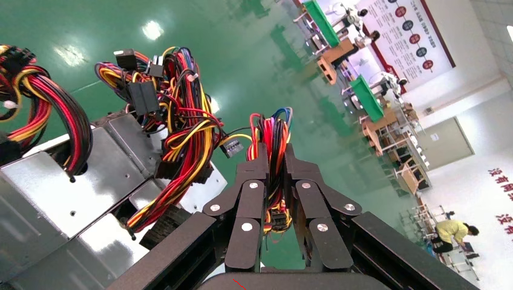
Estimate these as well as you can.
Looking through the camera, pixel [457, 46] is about 4.95 m away.
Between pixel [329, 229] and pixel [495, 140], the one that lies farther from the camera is pixel [495, 140].
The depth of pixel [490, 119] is 5.11 m.
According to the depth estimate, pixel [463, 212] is 4.77 m from the camera.
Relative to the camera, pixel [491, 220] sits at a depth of 4.43 m.
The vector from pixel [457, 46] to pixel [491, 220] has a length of 3.20 m.
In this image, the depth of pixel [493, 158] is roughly 5.07 m.
